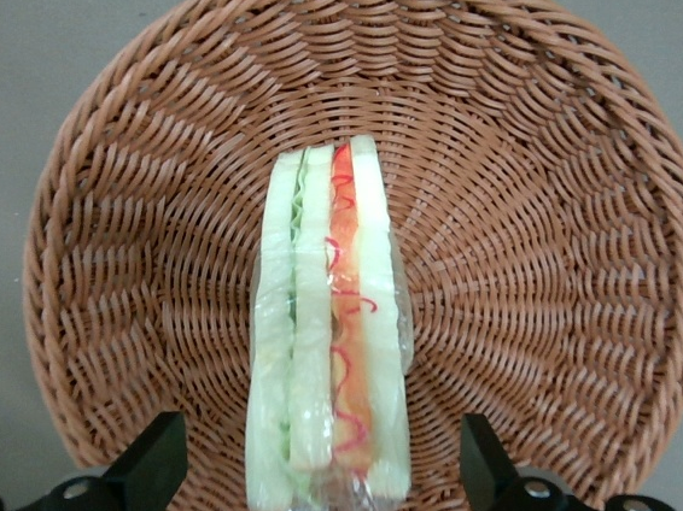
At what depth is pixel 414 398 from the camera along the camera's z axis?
0.808 feet

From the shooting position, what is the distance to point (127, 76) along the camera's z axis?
188 millimetres

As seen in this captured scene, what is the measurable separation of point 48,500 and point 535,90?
0.718 feet

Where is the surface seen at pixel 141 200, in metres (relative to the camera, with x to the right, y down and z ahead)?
(-0.094, -0.026, 0.226)

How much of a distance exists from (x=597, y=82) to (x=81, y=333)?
0.803 ft

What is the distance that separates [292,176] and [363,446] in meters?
0.11

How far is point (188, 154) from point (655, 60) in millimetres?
241

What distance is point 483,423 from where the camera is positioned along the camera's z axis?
0.441 ft

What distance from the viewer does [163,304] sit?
246 mm

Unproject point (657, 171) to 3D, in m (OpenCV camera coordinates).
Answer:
(0.128, -0.034, 0.184)

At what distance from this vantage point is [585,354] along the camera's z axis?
23.1cm

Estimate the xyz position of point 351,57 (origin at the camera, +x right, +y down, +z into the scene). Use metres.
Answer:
(0.005, -0.091, 0.218)

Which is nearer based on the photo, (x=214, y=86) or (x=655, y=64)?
(x=214, y=86)

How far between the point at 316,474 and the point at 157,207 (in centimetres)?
15.8

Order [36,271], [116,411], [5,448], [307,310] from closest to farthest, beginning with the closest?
[307,310] → [36,271] → [116,411] → [5,448]

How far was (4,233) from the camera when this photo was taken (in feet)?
0.84

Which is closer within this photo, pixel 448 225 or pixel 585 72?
pixel 585 72

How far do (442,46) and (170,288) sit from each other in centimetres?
17.5

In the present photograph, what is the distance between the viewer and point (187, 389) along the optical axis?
25.2 cm

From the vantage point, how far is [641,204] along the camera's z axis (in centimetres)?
19.7

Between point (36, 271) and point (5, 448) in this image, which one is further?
point (5, 448)

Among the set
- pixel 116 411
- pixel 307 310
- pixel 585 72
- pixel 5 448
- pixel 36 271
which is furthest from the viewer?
pixel 5 448

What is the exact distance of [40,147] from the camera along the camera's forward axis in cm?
24.9
